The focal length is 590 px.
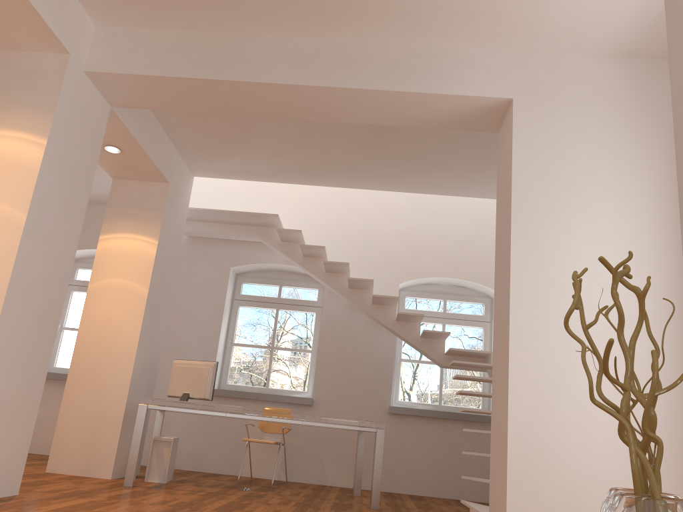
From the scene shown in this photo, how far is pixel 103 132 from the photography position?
478 cm

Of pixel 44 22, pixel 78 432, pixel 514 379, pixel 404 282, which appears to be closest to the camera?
pixel 514 379

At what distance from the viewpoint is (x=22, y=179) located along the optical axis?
12.9ft

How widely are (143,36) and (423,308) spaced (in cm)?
666

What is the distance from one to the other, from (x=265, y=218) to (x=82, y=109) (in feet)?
9.82

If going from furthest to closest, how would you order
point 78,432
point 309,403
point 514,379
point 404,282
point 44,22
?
1. point 404,282
2. point 309,403
3. point 78,432
4. point 44,22
5. point 514,379

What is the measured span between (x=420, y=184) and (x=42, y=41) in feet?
13.1

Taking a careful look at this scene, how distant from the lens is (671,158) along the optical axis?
4007 millimetres

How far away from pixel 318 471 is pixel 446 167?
396cm

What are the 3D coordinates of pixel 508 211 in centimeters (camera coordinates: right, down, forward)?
(114, -30, 402)

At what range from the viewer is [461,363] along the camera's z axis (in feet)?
20.3

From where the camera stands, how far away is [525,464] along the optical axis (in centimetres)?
347

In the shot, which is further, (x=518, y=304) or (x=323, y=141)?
(x=323, y=141)

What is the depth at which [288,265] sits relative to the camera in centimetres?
804

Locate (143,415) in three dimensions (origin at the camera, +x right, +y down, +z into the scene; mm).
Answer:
(-1757, 1415, 5238)

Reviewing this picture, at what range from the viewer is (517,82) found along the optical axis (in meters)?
4.22

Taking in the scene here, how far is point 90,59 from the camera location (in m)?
4.42

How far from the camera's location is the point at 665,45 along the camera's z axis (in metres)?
4.09

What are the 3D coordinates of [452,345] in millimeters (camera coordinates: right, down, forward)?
(1821, 1471, 9699)

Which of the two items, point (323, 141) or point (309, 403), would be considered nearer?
point (323, 141)

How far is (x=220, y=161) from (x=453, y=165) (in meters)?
2.57

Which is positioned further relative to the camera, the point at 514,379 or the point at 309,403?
the point at 309,403

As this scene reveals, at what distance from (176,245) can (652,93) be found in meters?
4.89
